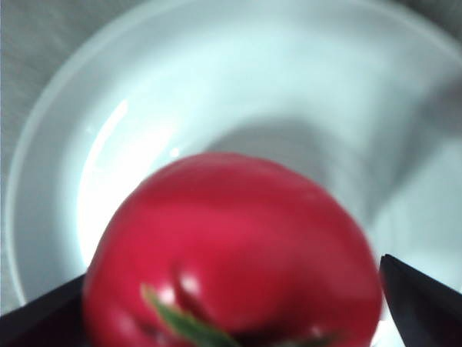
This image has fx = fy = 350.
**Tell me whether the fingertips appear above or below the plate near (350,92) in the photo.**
The fingertips appear below the plate near (350,92) in the photo.

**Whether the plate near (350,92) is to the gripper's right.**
yes

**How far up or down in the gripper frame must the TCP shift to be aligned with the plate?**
Target offset 58 mm up.

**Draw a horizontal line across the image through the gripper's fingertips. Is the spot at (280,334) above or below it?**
In the image, the spot at (280,334) is below the gripper's fingertips.

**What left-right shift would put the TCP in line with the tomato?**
About 4 mm left.

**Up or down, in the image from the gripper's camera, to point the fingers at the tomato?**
Go up to aim at the tomato.

